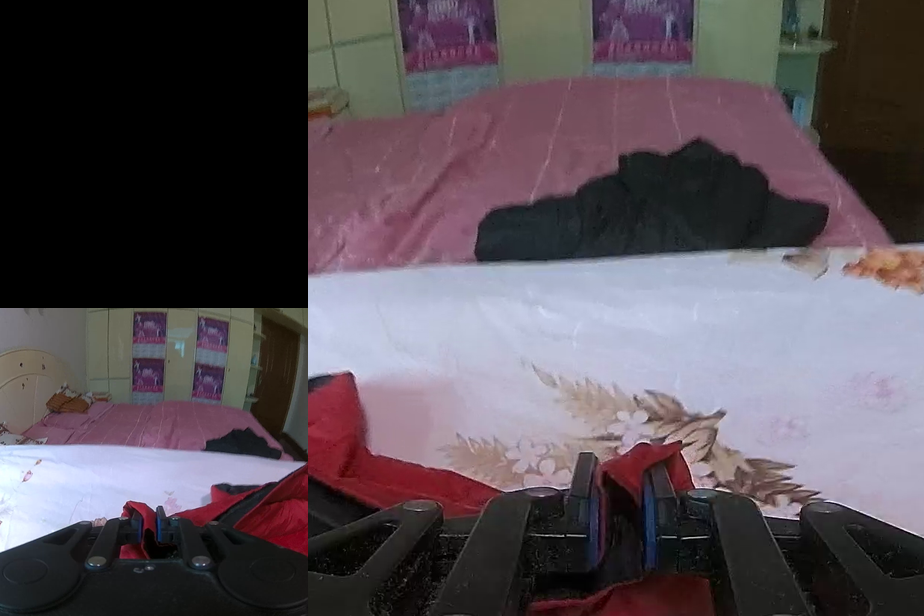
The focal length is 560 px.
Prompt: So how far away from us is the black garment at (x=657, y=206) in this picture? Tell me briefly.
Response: I'd say 80.3 centimeters.

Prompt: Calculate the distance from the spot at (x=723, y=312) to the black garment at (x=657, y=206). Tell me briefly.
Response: The distance is about 49.1 centimeters.

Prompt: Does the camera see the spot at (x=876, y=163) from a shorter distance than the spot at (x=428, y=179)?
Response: Nope

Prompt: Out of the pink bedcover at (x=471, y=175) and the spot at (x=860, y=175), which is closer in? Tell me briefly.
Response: The pink bedcover at (x=471, y=175) is the nearer one.

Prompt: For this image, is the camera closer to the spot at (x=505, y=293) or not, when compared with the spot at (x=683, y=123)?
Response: Yep

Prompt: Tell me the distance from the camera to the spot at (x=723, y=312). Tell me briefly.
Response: Estimated at 33.5 centimeters.

